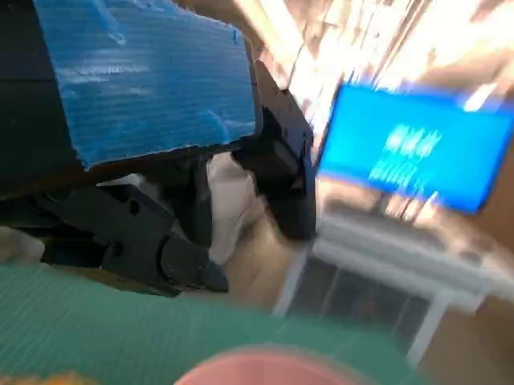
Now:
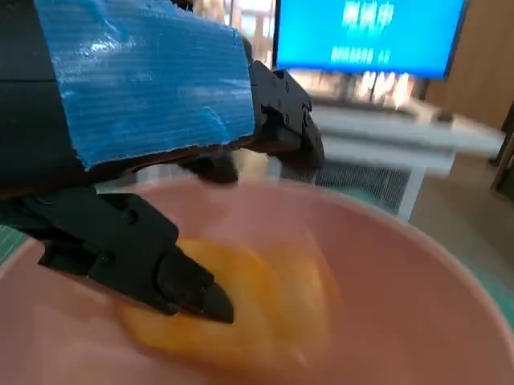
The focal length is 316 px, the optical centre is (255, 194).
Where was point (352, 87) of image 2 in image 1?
[385, 201]
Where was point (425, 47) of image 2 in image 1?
[460, 183]
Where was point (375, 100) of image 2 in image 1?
[406, 219]
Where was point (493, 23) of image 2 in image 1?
out of view
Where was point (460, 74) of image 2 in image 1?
[492, 194]
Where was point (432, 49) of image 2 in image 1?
[467, 186]
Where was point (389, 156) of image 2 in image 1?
[415, 281]
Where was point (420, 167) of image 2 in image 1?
[443, 297]
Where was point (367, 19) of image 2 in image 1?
[408, 149]
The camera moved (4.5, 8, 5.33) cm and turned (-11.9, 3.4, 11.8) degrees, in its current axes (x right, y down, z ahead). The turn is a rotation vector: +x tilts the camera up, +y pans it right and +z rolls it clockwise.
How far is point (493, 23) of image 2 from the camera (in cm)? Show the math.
Match in image 1: out of view, so can't triangulate
Estimated depth: about 307.3 cm
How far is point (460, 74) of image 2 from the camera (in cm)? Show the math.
Match in image 1: (492, 194)
Lens distortion: small
With the camera's turn undone = (492, 194) rotated by (11.9, -3.4, -11.8) degrees = (460, 82)
Parallax in y = 82 - 74 = 8 px, too small to triangulate
Estimated depth: about 335.7 cm
